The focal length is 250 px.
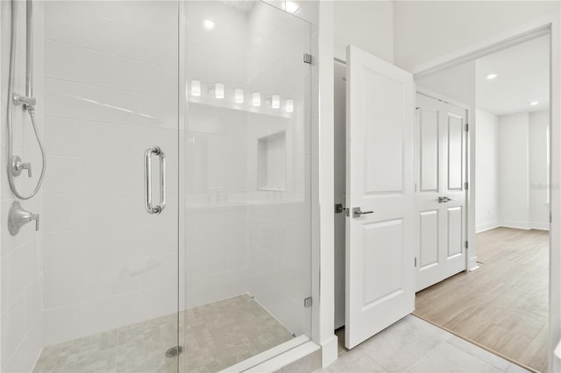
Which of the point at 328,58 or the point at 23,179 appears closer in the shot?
the point at 23,179

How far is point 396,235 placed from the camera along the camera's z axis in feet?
6.41

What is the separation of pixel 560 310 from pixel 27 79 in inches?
122

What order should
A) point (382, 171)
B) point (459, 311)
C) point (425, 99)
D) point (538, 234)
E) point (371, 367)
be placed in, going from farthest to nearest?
point (538, 234) → point (425, 99) → point (459, 311) → point (382, 171) → point (371, 367)

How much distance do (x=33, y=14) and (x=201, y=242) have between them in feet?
5.47

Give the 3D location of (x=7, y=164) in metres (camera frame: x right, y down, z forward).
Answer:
(-1.23, -0.10, 1.14)

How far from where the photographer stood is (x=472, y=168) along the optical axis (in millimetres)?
3064

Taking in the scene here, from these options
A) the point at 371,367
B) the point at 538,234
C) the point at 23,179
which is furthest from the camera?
the point at 538,234

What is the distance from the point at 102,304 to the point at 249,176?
1341 mm

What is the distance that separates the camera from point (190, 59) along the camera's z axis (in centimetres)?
160

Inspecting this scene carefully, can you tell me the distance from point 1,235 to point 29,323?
64cm

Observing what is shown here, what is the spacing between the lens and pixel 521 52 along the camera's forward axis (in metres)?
3.21

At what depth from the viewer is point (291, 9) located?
1684mm

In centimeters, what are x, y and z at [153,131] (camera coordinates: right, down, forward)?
(-93, -40, 184)

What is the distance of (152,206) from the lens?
181cm

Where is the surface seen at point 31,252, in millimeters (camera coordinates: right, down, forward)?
(-1408, 375, 1424)

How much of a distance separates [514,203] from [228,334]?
23.3 feet

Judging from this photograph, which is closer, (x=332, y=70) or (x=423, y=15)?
(x=332, y=70)

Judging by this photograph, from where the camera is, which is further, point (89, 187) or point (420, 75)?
point (420, 75)

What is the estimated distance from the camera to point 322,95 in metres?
1.64

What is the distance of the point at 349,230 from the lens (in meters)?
1.69

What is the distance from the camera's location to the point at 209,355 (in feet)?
4.72

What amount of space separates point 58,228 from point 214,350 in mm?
1263
